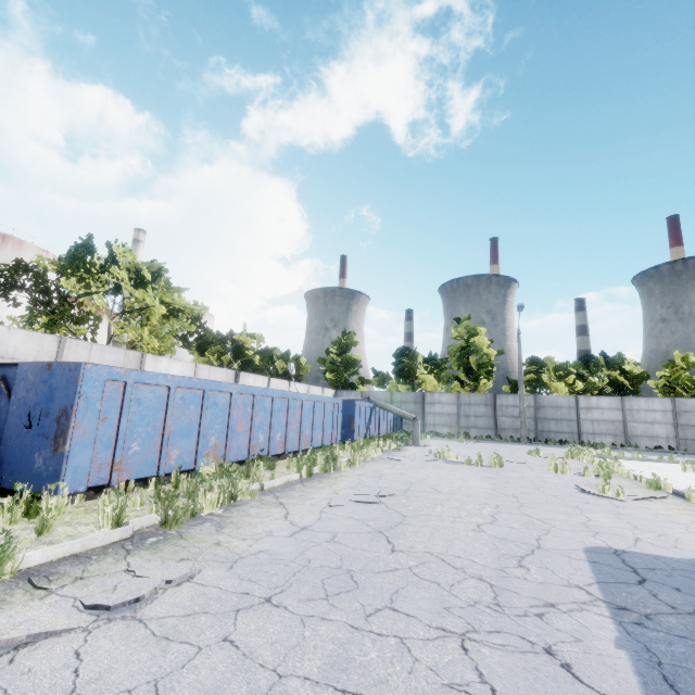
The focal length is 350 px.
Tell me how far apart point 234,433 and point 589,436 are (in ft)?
89.5

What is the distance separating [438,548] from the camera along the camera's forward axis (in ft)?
14.9

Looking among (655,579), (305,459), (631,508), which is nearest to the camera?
(655,579)

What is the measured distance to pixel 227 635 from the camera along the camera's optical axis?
2619 millimetres

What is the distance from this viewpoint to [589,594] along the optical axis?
3508 mm

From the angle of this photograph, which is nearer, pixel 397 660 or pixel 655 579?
pixel 397 660

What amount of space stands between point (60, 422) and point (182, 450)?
2521 millimetres

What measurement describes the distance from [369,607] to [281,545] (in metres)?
1.67

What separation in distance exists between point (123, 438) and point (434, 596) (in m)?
5.84

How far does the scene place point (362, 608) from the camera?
3.07 metres

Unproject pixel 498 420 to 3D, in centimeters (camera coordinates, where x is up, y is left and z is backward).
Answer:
(-596, -1232, -2827)

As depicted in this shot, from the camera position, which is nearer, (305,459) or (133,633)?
(133,633)

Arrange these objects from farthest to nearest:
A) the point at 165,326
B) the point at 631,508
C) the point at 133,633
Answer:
the point at 165,326
the point at 631,508
the point at 133,633

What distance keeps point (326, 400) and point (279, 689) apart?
12.6 metres

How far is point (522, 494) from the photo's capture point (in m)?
8.07

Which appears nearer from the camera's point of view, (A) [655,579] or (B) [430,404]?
(A) [655,579]

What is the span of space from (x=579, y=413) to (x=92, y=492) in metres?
30.2

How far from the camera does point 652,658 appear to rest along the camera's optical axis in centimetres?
259

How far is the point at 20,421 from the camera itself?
19.7 feet

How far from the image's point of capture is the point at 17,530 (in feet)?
14.7

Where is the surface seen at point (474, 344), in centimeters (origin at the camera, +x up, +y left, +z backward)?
(24, -1139, -3130)

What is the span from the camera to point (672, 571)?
4156 mm

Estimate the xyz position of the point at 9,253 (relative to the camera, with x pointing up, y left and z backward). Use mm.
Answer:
(9191, 33097, -34000)
